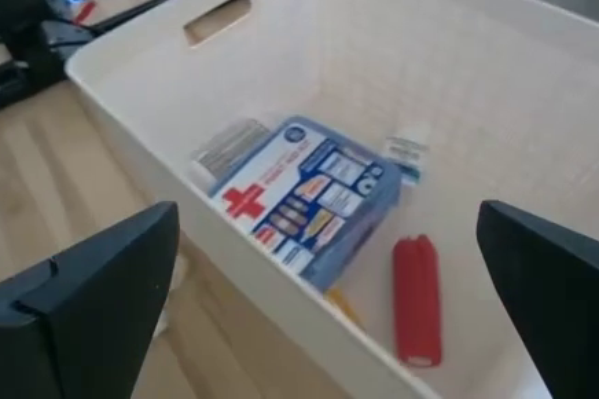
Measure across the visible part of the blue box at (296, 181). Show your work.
Physical size: about 13.3 cm
Edge pixels: (255, 149), (368, 237)
Size in the image = sqrt((368 - 255)^2 + (237 - 149)^2) = 143 px
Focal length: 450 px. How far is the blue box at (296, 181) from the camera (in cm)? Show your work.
Depth = focal length * physical size / size in the image = 450 * 13.3 / 143 = 41.9 cm
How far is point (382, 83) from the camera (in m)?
0.508
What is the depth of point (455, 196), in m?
0.479
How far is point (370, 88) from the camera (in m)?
0.528
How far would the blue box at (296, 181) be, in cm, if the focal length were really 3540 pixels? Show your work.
Depth = focal length * physical size / size in the image = 3540 * 13.3 / 143 = 329.2 cm
